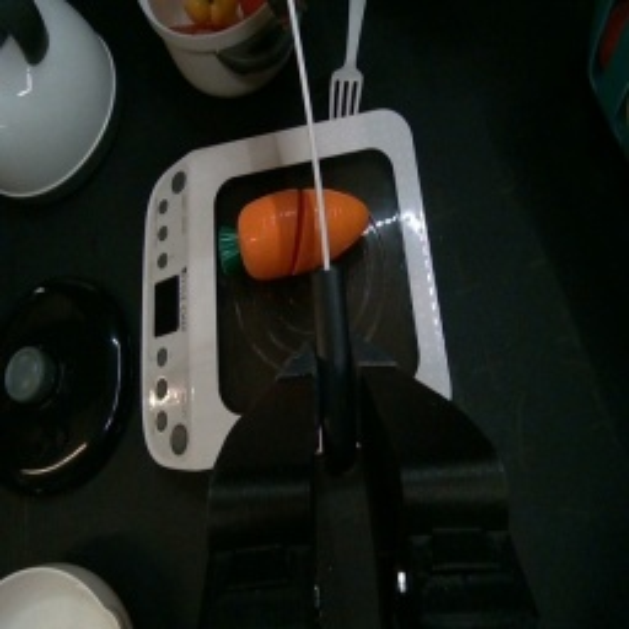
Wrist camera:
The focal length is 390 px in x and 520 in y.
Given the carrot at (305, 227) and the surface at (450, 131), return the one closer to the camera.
The carrot at (305, 227).

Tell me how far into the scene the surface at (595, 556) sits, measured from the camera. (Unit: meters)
0.196 m.

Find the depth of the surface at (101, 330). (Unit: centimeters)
22.4 cm.

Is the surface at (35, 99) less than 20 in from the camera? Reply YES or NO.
YES.

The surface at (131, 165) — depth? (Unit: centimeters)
26.5 cm.

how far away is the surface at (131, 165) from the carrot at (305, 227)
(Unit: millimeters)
143 mm.

